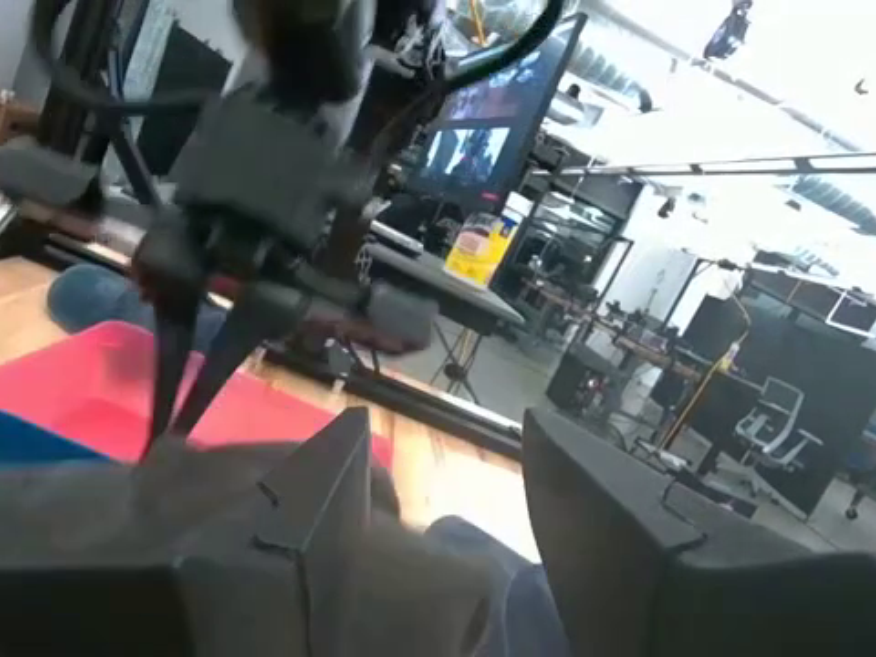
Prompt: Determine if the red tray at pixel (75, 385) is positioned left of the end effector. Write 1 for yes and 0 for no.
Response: 1

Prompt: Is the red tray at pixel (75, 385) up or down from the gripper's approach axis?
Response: down

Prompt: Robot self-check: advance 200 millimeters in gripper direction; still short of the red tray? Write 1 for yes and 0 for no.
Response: 1

